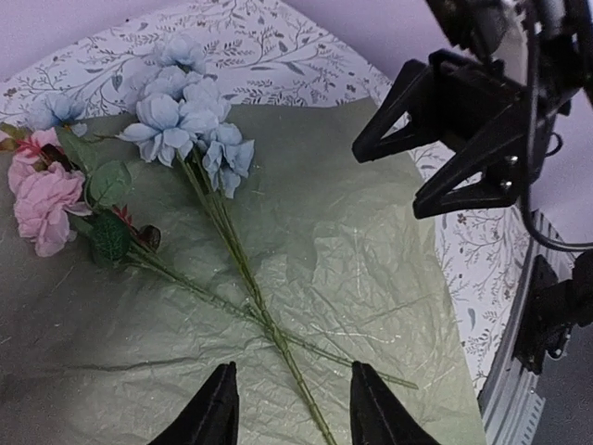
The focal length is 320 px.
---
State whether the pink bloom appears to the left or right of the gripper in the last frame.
Left
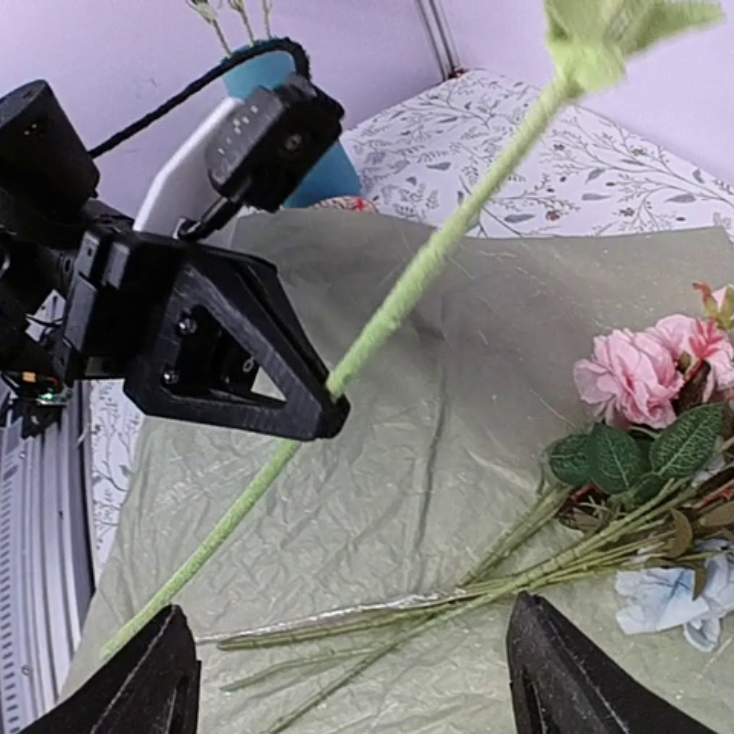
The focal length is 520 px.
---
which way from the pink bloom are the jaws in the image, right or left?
Left
